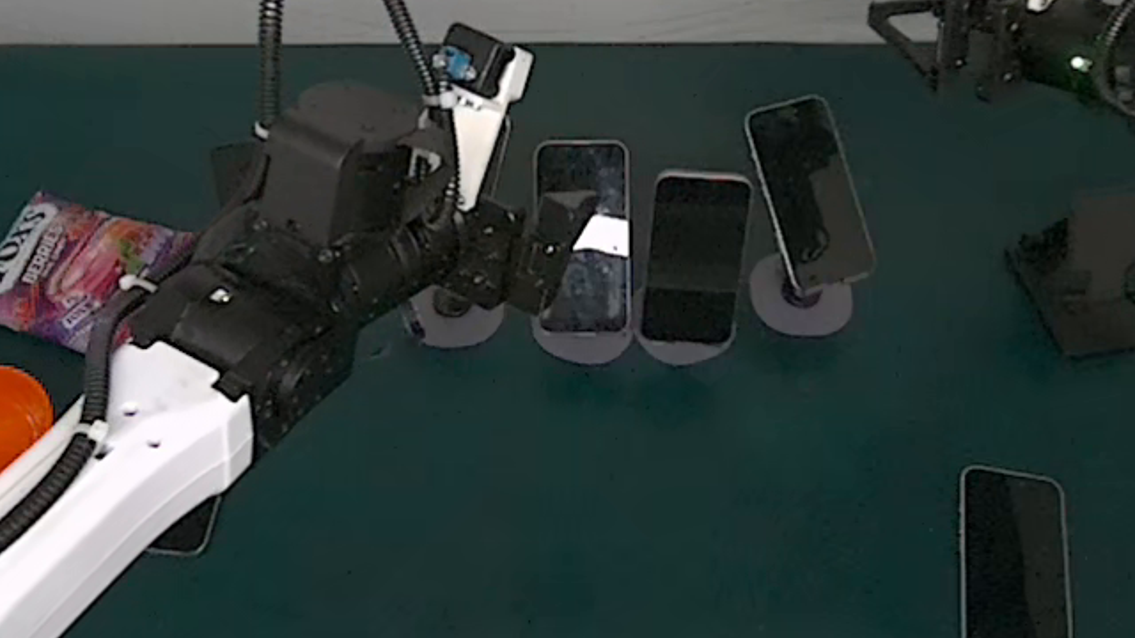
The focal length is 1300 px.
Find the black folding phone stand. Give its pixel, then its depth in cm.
(263, 169), 59.1 cm
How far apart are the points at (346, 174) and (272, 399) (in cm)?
10.3
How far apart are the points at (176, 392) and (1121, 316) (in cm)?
77.9
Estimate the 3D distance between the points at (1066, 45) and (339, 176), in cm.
44.8
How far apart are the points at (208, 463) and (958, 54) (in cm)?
50.4
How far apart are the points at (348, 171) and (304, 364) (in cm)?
8.7
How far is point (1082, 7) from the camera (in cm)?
78.0
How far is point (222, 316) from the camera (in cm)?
57.4
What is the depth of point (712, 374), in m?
1.031
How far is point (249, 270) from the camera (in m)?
0.612
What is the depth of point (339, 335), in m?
0.615
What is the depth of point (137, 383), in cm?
53.7
